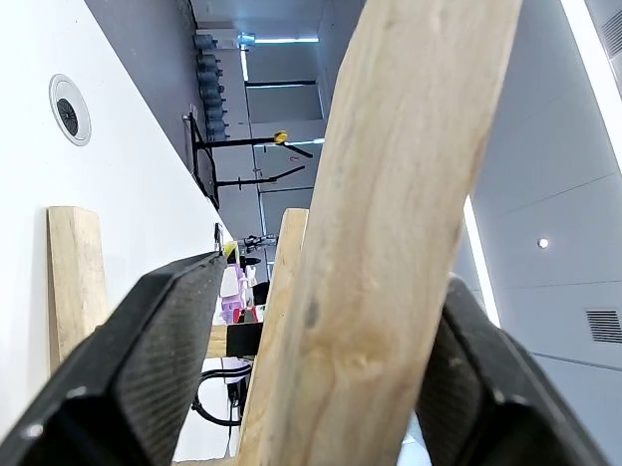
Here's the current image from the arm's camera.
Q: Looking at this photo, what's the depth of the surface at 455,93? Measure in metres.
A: 0.056 m.
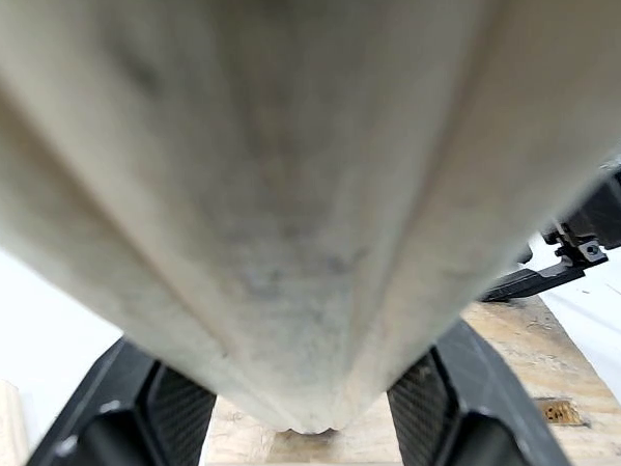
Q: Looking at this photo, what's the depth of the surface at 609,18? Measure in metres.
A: 0.028 m.
